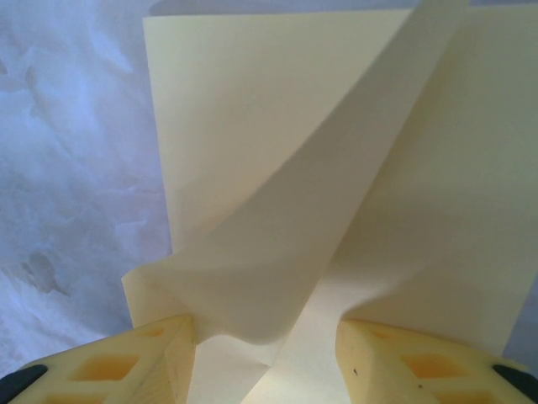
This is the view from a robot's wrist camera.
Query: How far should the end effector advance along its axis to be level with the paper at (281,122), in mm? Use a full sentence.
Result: The axial distance from the jaws to the paper at (281,122) is 7 mm.
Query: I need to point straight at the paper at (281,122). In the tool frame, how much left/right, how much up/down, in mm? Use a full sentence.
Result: The alignment correction needed for the paper at (281,122) in the end effector's frame is 2 mm to the right and 57 mm up.
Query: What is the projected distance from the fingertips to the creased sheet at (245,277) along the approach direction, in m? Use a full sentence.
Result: The gripper's remaining advance to be level with the creased sheet at (245,277) is 0.005 m.
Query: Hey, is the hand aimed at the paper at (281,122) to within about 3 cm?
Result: no
